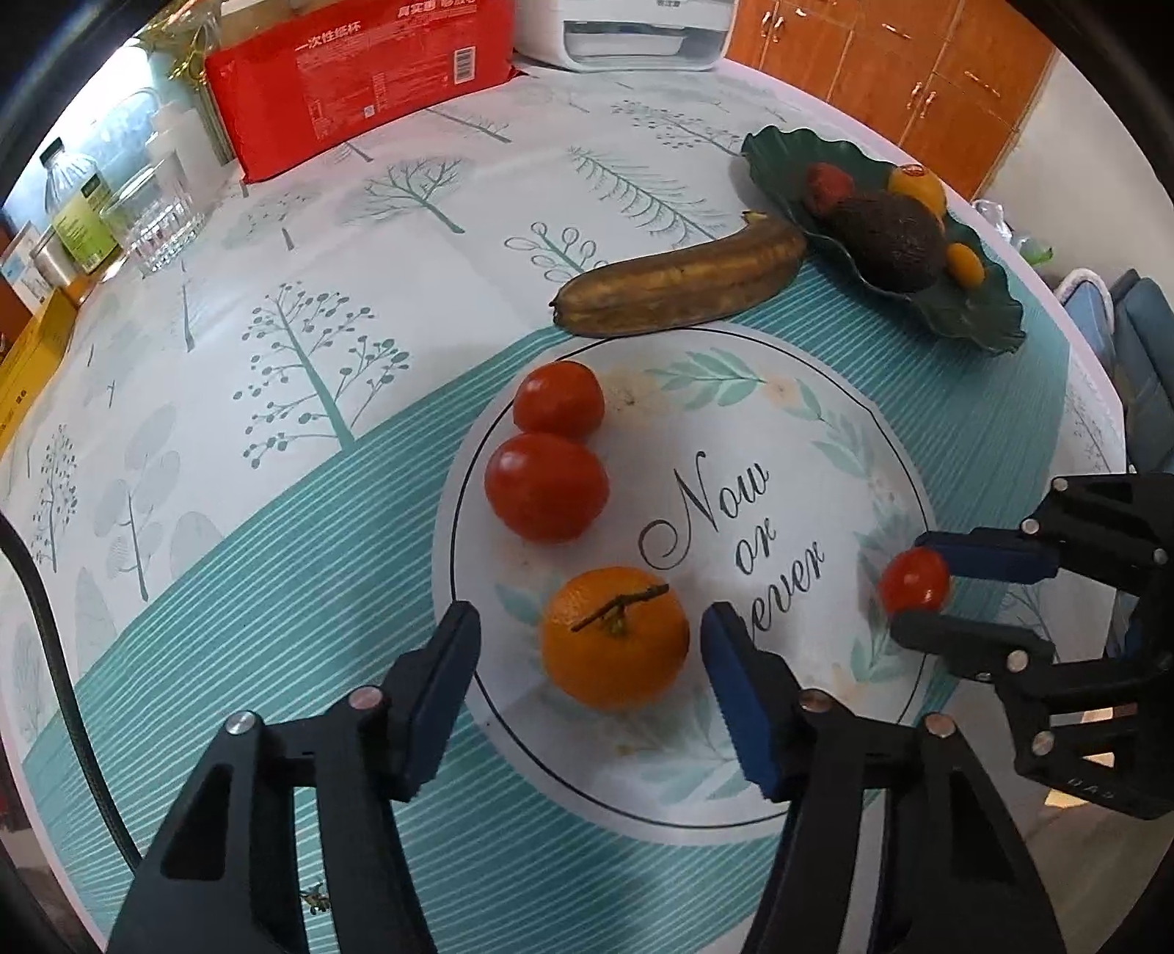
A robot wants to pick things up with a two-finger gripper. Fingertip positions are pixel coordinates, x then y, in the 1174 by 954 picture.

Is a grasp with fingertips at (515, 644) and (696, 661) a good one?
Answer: Yes

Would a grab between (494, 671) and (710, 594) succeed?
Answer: Yes

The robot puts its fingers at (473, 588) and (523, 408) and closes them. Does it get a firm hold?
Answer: Yes

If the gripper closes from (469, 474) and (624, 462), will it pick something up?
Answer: Yes

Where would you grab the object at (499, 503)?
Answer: [[459, 509], [639, 496]]

